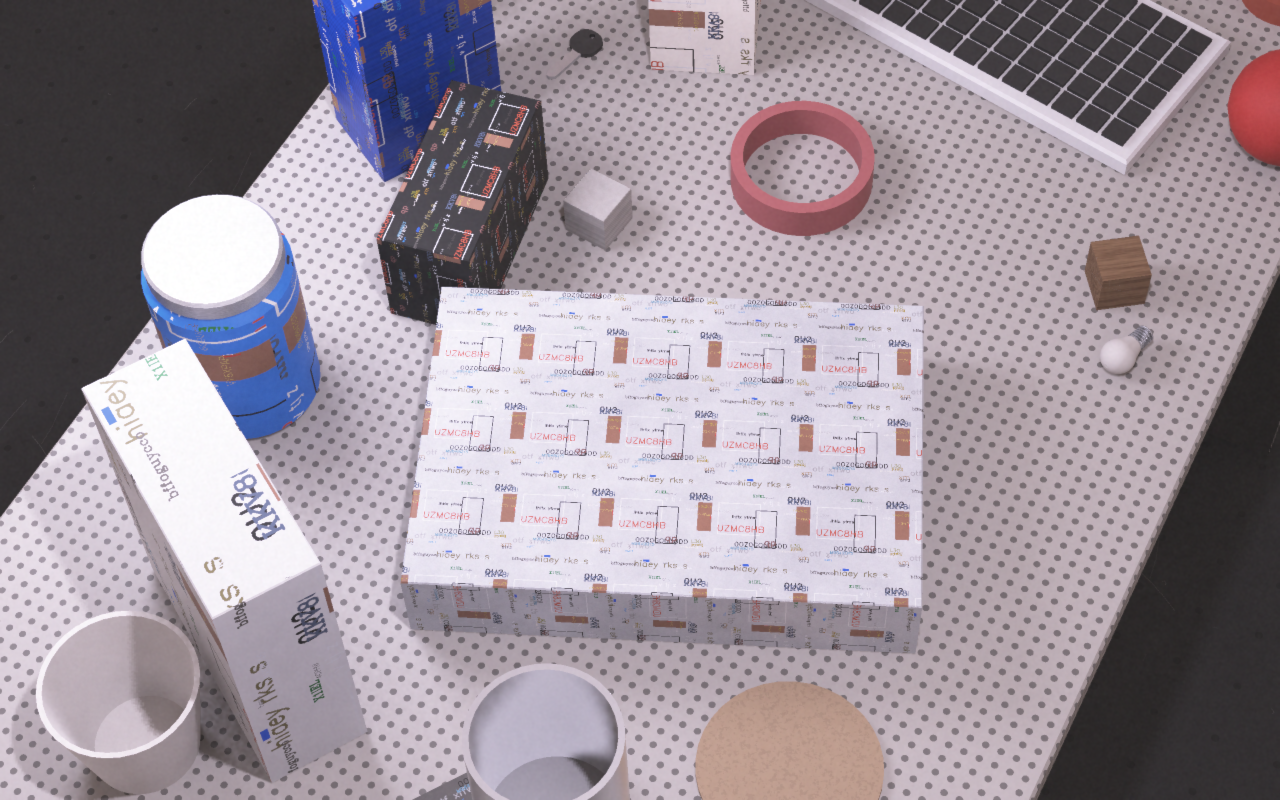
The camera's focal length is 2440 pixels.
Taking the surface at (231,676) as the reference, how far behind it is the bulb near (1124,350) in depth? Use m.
0.22 m
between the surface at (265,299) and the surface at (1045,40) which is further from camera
the surface at (1045,40)
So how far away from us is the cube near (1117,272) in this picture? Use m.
1.49 m
